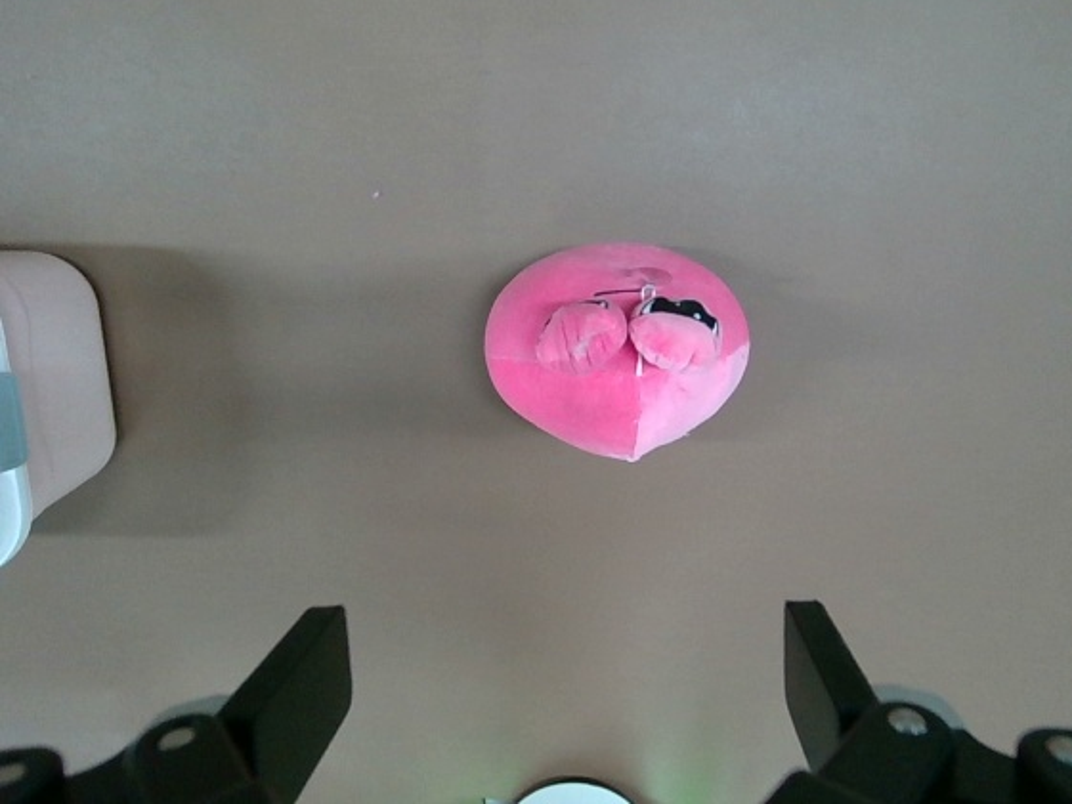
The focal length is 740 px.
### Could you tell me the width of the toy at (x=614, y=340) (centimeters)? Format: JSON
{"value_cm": 17.4}

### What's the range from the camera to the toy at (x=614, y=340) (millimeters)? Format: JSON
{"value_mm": 431}

